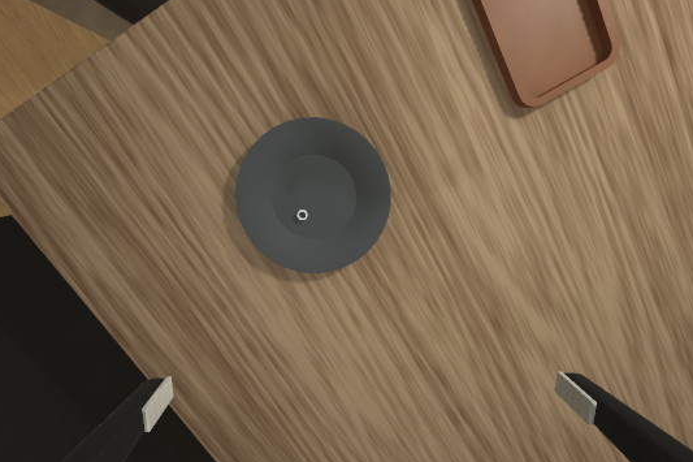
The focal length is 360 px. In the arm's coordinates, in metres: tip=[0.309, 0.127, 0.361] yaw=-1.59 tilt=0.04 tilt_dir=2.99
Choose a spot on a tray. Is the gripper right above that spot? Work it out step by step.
Tray: pixel (542, 1)
Where the gripper would land: (340, 216)
Offset right in the picture ≈ 0.178 m
Offset up in the picture ≈ 0.189 m
Picture right, in the arm's axes = (cos(yaw), sin(yaw)) = (cos(-1.59), sin(-1.59)) = (-0.019, -1.000)
Picture up, in the arm's axes = (-sin(yaw), cos(yaw)) = (1.000, -0.019)
Move = offset right · picture right + offset up · picture up = 0.178 · (-0.019, -1.000) + 0.189 · (1.000, -0.019) = (0.186, -0.182) m
Target = tip + move = (0.309, 0.127) + (0.186, -0.182) = (0.495, -0.055) m
Distance to move = √(0.186² + (-0.182)²) = 0.260 m
Lined up (within 0.02 m)? 0.260 ≥ 0.02, so no
